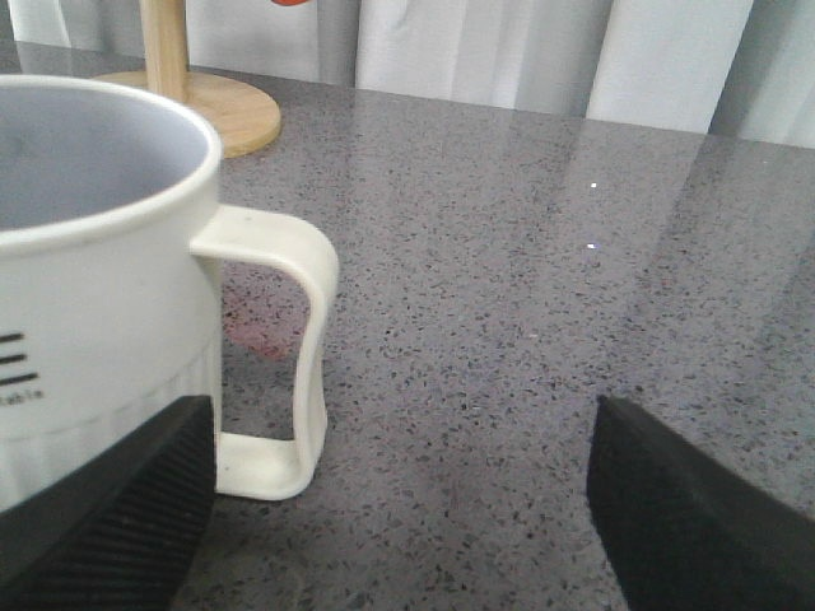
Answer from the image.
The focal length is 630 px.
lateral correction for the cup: 5.0 centimeters to the left
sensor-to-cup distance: 10.4 centimeters
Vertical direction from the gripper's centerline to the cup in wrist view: up
